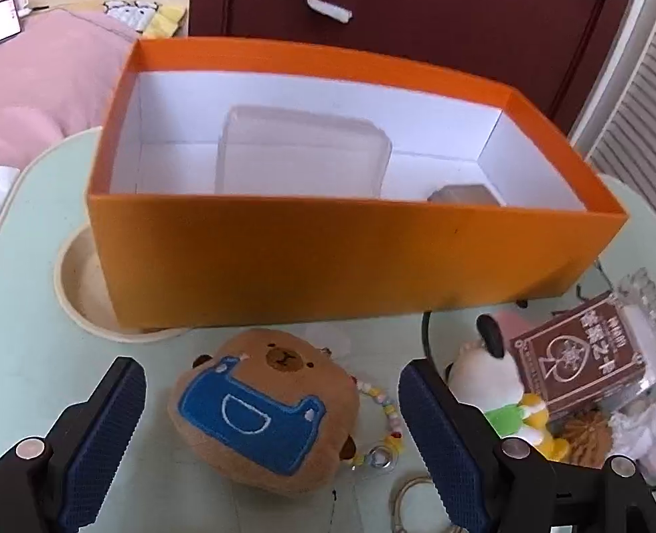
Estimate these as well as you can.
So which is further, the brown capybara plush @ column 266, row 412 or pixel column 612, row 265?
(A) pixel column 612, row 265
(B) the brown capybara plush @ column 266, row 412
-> (A) pixel column 612, row 265
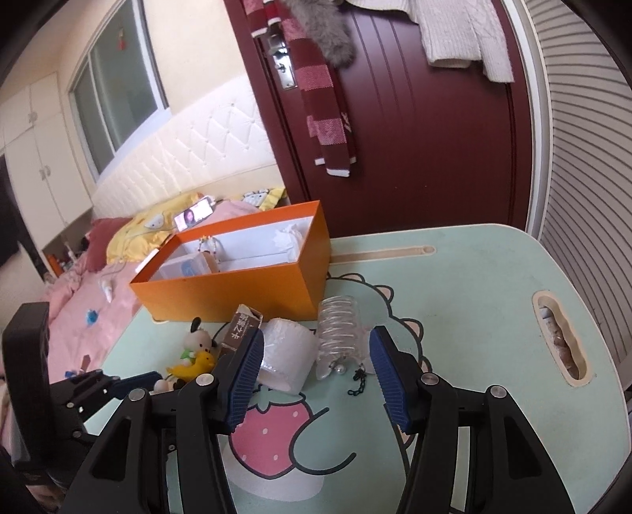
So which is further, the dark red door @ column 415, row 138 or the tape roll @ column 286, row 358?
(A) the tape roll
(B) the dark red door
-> (B) the dark red door
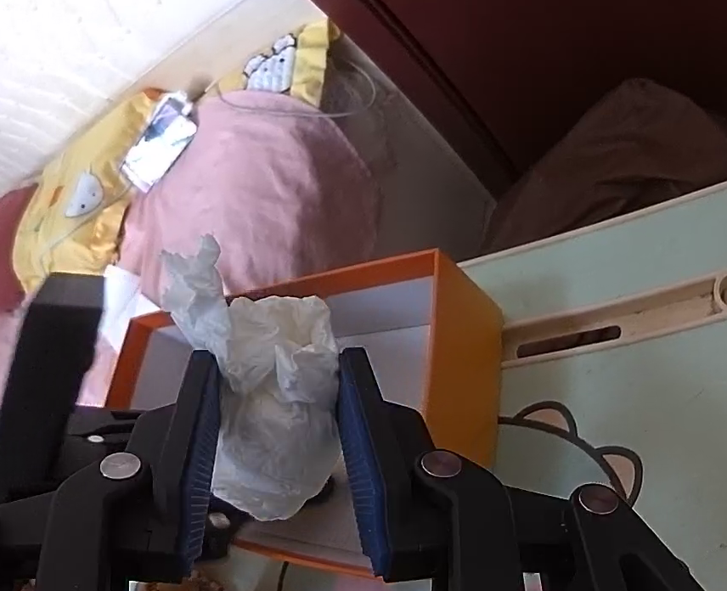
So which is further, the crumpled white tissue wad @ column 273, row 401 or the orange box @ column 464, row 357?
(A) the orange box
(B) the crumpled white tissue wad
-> (A) the orange box
